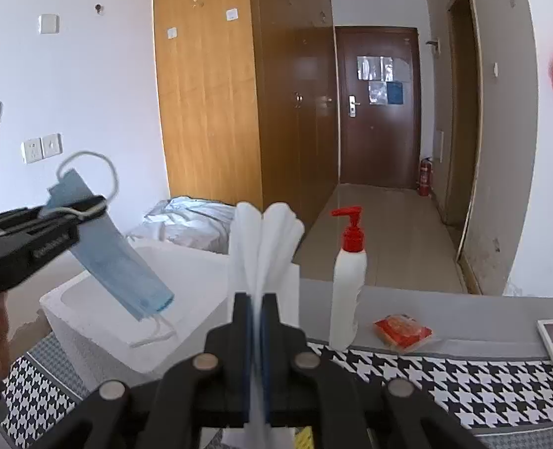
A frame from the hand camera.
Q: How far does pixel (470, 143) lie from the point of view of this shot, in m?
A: Pixel (470, 143) sits about 2.197 m away.
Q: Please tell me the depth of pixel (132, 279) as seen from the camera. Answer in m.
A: It's about 0.240 m away.
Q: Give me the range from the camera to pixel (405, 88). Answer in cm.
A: About 317.4 cm.
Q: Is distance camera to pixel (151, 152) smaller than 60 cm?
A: no
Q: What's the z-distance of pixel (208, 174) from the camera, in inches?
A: 62.0 in or so.
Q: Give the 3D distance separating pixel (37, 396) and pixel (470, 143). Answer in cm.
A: That's roughly 295.6 cm.
